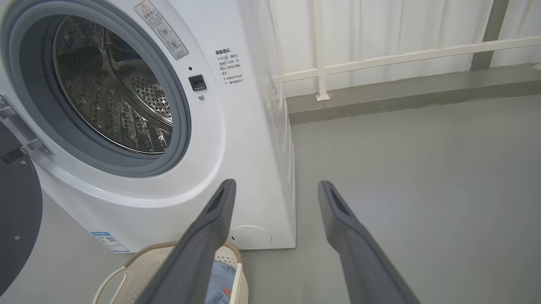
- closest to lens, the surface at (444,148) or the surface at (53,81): surface at (53,81)
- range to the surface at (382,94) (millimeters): 1020
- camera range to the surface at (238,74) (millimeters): 276
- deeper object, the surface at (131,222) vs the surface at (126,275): surface at (131,222)
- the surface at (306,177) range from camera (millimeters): 741
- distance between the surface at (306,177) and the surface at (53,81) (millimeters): 687
